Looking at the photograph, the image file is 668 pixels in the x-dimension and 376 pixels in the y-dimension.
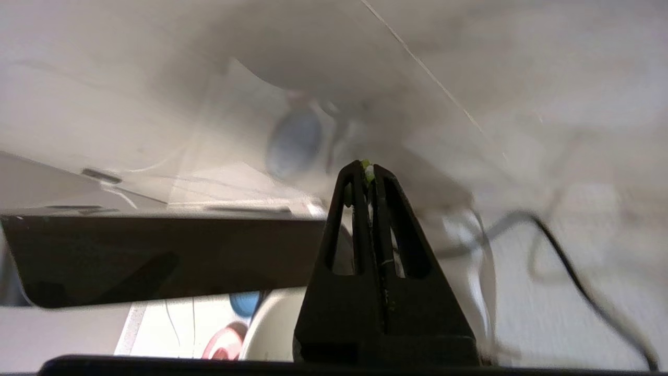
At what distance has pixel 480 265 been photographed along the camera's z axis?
1.357ft
